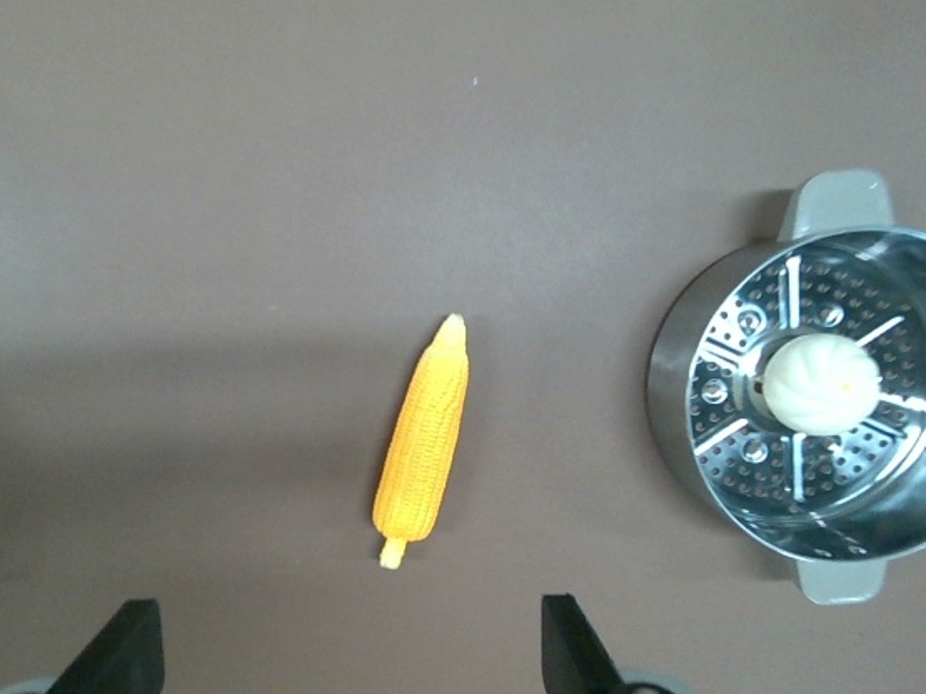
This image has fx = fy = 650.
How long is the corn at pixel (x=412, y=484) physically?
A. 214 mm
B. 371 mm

A. 214 mm

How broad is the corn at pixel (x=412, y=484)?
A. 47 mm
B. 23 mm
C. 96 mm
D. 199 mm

A. 47 mm

